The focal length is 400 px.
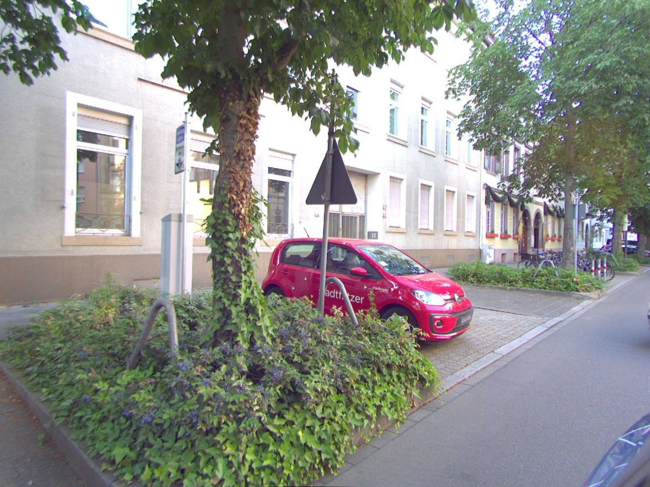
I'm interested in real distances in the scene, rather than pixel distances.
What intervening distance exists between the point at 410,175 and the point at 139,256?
1168 cm

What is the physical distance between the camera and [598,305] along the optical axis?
987 centimetres

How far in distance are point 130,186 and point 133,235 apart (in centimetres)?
102

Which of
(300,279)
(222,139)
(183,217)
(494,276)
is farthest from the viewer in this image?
(183,217)

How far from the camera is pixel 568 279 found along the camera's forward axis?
462 inches

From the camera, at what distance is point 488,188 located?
76.7ft

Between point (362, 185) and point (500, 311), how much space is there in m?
7.95

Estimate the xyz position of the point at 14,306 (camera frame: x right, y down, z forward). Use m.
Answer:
(-5.24, 1.02, 6.59)

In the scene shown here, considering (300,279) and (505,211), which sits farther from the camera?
(505,211)

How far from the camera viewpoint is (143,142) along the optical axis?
8442 millimetres

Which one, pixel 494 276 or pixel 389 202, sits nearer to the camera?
pixel 494 276

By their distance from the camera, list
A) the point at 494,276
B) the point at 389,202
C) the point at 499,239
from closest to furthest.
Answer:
1. the point at 494,276
2. the point at 389,202
3. the point at 499,239

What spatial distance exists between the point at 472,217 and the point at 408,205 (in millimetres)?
7078

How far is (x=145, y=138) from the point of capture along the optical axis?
8.48 meters

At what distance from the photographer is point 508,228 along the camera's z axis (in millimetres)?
25723

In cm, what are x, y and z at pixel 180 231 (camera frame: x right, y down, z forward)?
(-1260, -104, 3458)

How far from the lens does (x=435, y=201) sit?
18.5 meters

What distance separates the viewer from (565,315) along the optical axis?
859 cm

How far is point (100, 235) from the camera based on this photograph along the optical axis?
784 centimetres

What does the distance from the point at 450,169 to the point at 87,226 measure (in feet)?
53.2

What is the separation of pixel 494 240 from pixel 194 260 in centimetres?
1984

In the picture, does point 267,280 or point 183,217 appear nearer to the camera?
point 267,280

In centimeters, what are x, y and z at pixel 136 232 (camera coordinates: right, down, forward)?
(-400, -22, 838)
